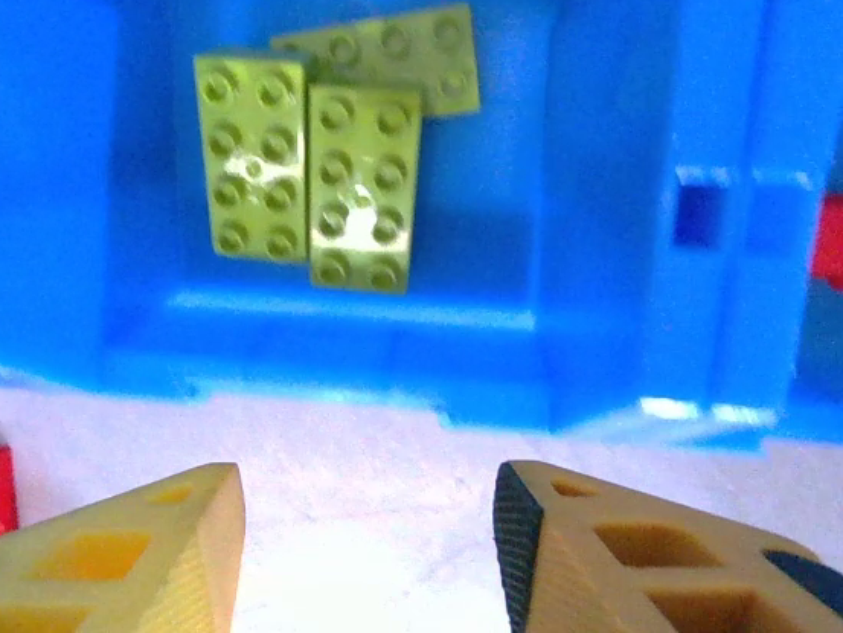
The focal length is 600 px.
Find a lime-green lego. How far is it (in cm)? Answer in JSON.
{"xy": [365, 128], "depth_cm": 16.9}
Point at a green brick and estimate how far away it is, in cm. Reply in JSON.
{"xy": [250, 92], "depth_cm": 16.6}
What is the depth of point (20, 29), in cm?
13.6
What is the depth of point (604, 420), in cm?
11.1
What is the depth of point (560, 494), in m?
0.078
